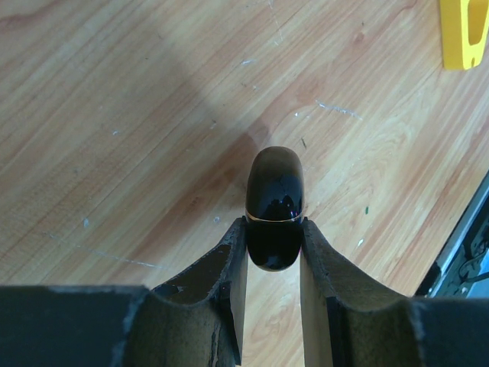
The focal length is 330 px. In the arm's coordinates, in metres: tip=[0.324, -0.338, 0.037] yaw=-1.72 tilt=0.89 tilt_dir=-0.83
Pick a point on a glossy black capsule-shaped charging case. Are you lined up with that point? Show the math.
Glossy black capsule-shaped charging case: pixel (274, 207)
Spot straight below the gripper: (243, 210)
Gap right in the picture: about -0.018 m (measured parallel to the ground, though from here the point appears right of the landing spot)
Gap up in the picture: about 0.017 m
Picture right, in the arm's axes = (cos(yaw), sin(yaw)) = (cos(-1.72), sin(-1.72)) = (-0.149, -0.989)
Picture up, in the arm's axes = (-sin(yaw), cos(yaw)) = (0.989, -0.149)
Move = gap right * picture right + gap up * picture up = -0.018 * (-0.149, -0.989) + 0.017 * (0.989, -0.149) = (0.019, 0.015) m
Goal = tip + move = (0.324, -0.338) + (0.019, 0.015) = (0.343, -0.323) m
Length of the move = sqrt(0.019^2 + 0.015^2) = 0.024 m
Lined up (within 0.02 m)? 0.024 >= 0.02, so no
